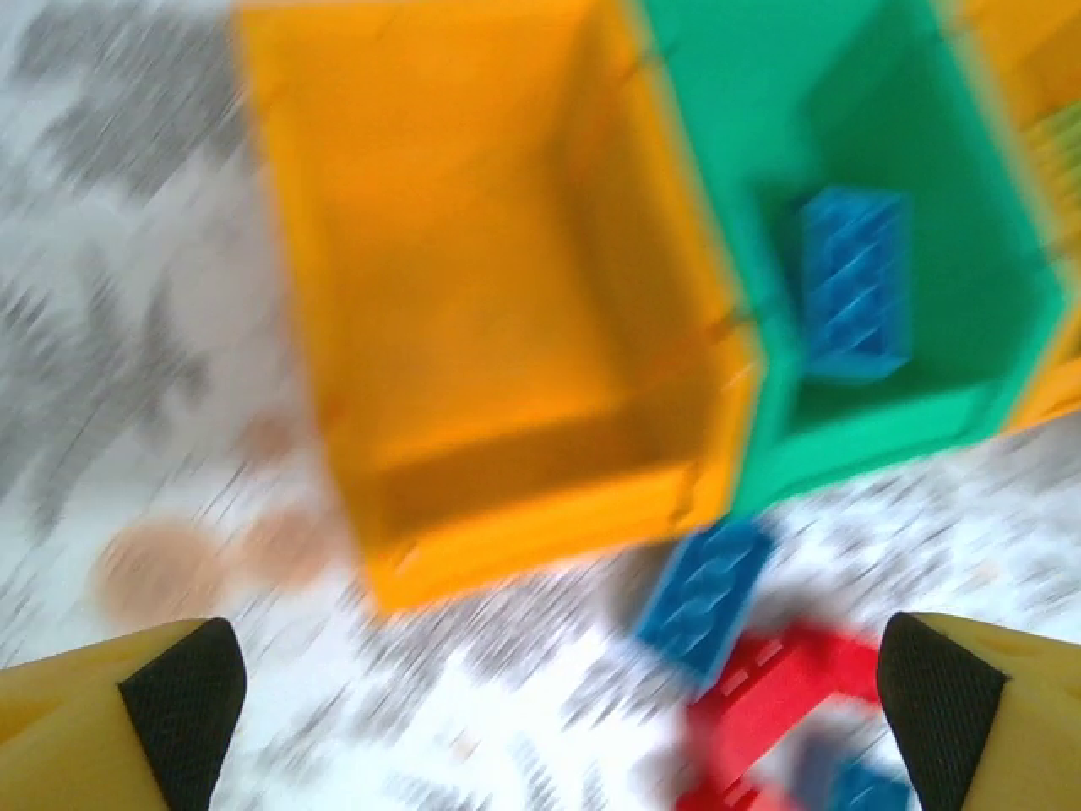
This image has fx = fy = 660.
(1) Moving the green container at (x=804, y=97) toward the orange container at (x=531, y=342): is that a move to the left or to the right in this view?
Solution: left
(2) Is a finger opening of 0.53 inches wide enough for the blue lego at (x=693, y=620)? (Y/N)
Solution: N.
(3) Considering the location of the blue lego at (x=693, y=620), what displacement along the camera's left/right, up/down and forward/back would the orange container at (x=531, y=342) need to reach it? [inches]
Solution: 2.2 right / 3.9 down / 1.2 back
(4) Relative to where the green container at (x=804, y=97) is in the frame, is the blue lego at (x=693, y=620) up or down?
Solution: down
